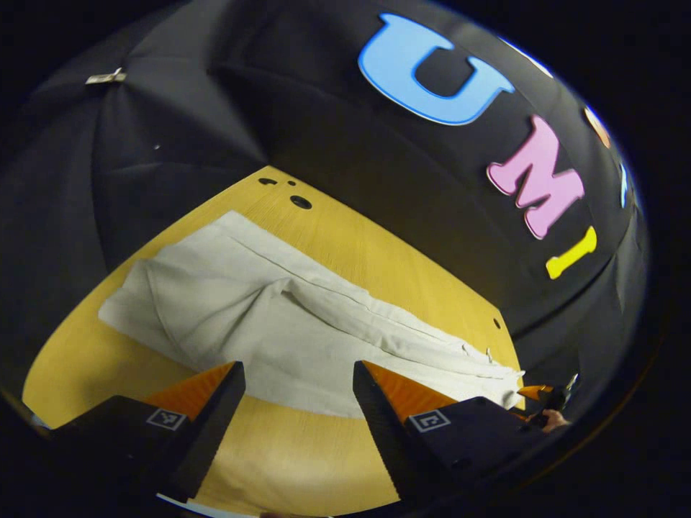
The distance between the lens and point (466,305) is 66.7 cm.
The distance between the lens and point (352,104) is 38.4 cm.
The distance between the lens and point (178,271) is 19.1 cm.
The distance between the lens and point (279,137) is 47.2 cm.
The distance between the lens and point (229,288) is 22.1 cm.
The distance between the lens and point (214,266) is 22.9 cm.
